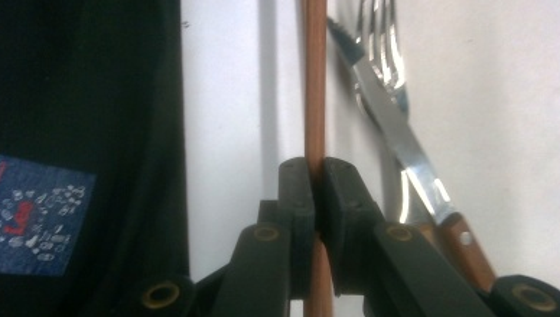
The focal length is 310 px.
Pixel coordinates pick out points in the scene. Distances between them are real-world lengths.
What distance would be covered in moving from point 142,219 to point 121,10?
107 mm

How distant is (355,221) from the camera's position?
0.244ft

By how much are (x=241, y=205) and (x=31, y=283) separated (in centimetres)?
10.3

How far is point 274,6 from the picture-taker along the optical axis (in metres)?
0.14

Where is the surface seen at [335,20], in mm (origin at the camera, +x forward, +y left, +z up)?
(132, -24, 58)

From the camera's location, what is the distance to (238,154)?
14.0cm

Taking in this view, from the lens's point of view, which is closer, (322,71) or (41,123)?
(322,71)

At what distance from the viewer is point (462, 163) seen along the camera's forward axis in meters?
0.15

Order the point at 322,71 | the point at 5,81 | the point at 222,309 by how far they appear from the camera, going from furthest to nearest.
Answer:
the point at 5,81 → the point at 322,71 → the point at 222,309

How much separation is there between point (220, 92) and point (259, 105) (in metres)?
0.02

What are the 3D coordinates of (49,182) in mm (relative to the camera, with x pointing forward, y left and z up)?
(147, 107, -11)

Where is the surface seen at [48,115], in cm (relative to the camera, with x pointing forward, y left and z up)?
(14.7, 10.8, 2.0)

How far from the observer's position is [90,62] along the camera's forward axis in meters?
0.15

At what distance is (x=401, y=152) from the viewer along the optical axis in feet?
0.45

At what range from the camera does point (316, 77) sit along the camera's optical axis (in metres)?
0.12

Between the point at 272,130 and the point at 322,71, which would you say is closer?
the point at 322,71

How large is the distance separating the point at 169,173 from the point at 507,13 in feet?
0.62

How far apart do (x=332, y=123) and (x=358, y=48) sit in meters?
0.03

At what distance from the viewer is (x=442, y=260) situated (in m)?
0.06

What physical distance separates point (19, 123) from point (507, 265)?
0.24 metres

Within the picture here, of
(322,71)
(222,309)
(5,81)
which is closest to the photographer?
(222,309)

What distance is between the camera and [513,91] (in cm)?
15.3

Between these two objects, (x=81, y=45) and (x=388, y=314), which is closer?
(x=388, y=314)
